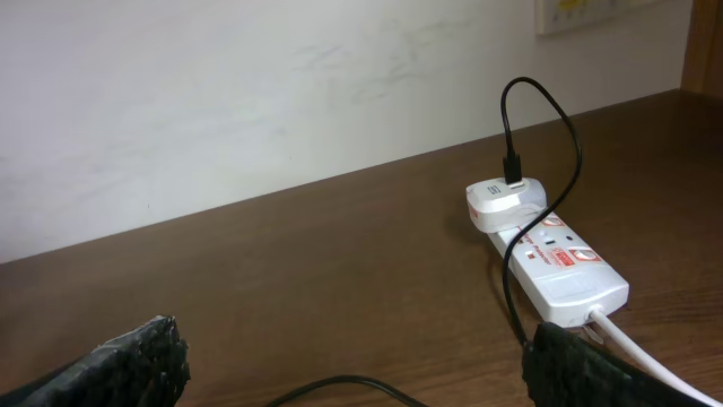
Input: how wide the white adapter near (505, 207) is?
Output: 7.0cm.
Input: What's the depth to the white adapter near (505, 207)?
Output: 34.4cm.
